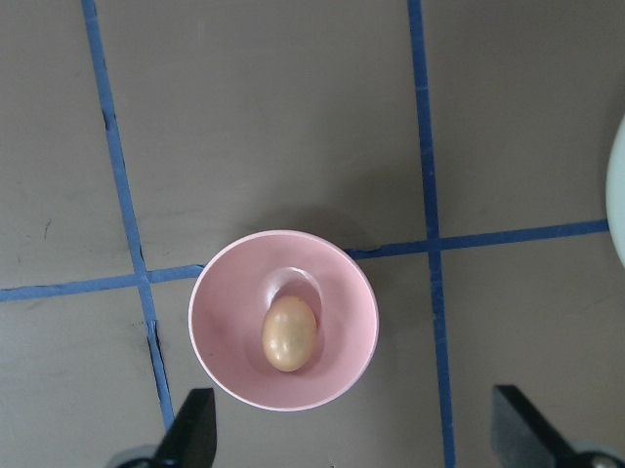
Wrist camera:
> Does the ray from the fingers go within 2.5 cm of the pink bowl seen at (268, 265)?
No.
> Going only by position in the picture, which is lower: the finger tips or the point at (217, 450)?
In the picture, the point at (217, 450) appears lower than the finger tips.
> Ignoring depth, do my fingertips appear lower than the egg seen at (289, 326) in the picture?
Yes.
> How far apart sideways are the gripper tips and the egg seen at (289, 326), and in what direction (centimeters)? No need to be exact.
Something like 3 cm left.
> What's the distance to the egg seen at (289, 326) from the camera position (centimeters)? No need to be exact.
34 cm from the camera.
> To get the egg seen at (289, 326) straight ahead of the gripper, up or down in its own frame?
Go down.
